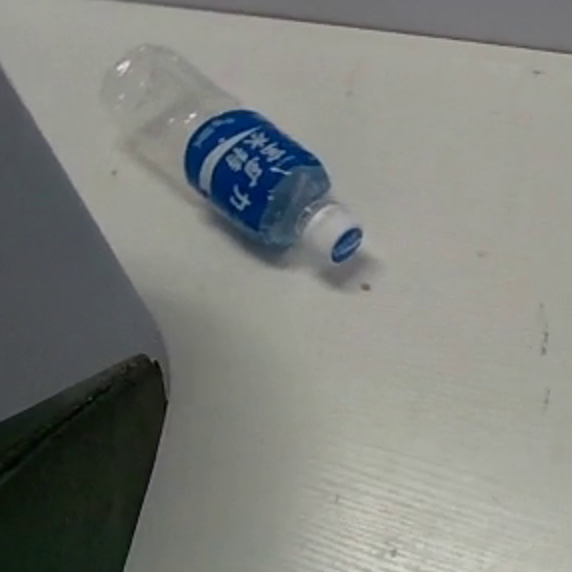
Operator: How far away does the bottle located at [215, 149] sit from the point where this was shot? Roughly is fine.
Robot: 0.46 meters
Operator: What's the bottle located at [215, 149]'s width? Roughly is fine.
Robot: 0.06 meters
